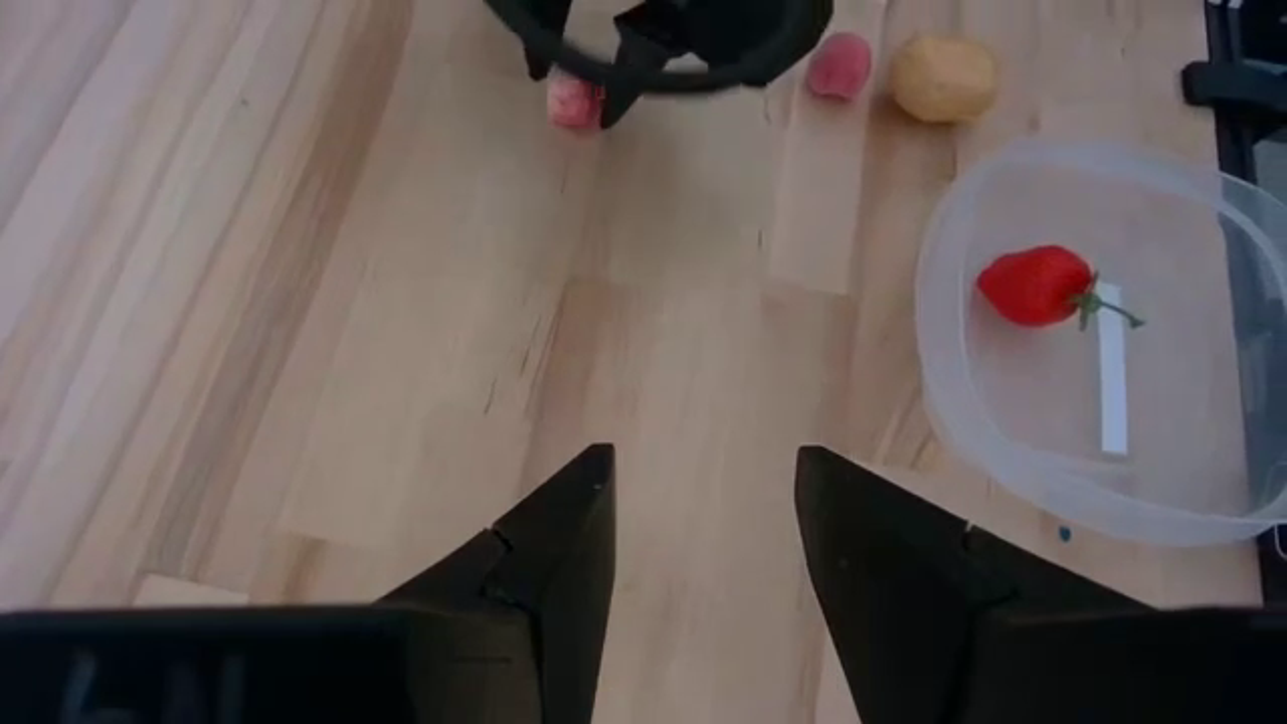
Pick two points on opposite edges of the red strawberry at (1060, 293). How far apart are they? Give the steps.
Actual size ≈ 3.2 cm
Endpoints: (1060, 248), (1060, 320)
Size in the image = 320 - 248 = 72 px
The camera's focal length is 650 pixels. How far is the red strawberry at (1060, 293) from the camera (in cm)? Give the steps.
Distance from the camera = focal length · actual size / size in the image = 650 · 3.2 / 72 = 28.9 cm
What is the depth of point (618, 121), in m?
0.342
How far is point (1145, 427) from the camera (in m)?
0.313
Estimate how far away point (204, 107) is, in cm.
32.4
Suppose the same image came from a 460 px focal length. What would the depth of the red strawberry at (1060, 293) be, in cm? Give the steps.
Distance from the camera = focal length · actual size / size in the image = 460 · 3.2 / 72 = 20.4 cm
